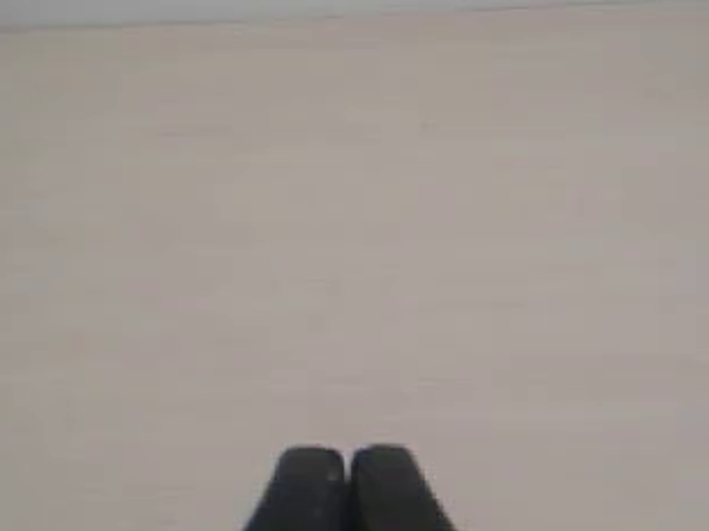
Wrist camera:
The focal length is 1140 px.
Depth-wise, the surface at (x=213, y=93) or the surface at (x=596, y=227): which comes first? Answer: surface at (x=596, y=227)
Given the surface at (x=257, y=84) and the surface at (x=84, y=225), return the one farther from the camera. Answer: surface at (x=257, y=84)
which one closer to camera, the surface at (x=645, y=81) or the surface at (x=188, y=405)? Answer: surface at (x=188, y=405)
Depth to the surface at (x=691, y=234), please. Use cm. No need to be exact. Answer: 48
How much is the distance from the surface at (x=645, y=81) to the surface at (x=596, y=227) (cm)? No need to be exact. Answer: 14
